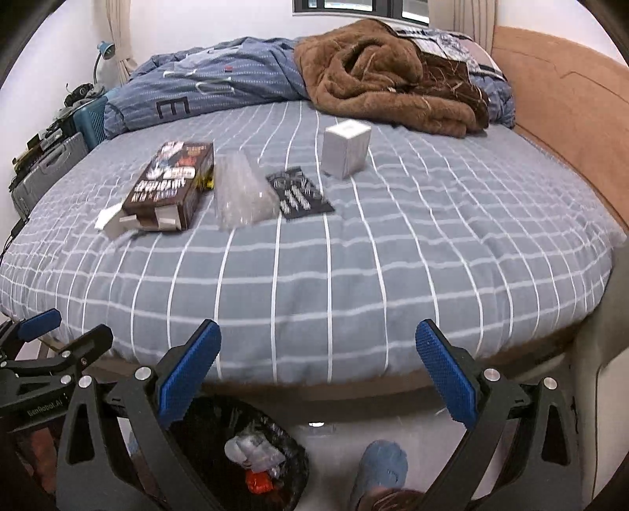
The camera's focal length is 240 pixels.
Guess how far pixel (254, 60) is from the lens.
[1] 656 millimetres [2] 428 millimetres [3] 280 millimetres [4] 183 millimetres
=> 1
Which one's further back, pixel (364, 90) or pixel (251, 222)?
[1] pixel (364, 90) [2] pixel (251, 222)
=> 1
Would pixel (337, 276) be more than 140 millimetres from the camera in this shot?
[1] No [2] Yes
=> 2
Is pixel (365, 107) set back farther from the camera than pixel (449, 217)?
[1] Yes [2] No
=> 1
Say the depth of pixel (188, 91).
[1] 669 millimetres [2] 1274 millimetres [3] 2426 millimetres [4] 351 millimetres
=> 1
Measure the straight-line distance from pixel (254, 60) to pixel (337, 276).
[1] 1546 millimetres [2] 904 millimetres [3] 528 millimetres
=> 2
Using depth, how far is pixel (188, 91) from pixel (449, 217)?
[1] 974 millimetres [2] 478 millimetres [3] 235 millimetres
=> 1
